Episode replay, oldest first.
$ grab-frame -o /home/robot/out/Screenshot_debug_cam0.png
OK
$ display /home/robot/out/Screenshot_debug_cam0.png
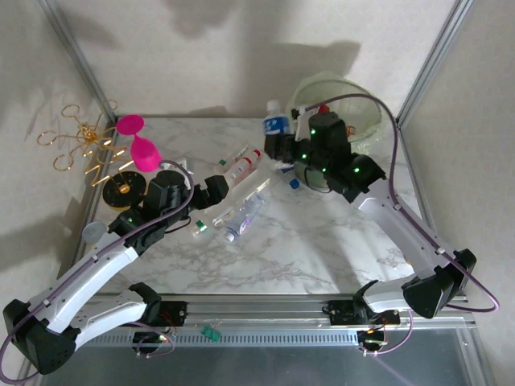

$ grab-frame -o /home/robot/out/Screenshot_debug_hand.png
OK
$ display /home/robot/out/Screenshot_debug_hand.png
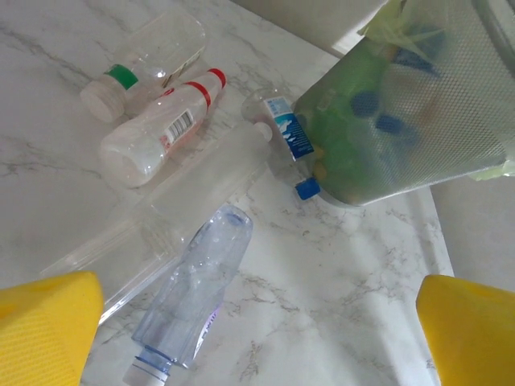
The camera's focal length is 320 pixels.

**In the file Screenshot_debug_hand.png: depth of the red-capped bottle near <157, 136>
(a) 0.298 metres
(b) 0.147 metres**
a

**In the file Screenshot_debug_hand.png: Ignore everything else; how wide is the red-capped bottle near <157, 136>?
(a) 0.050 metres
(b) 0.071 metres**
a

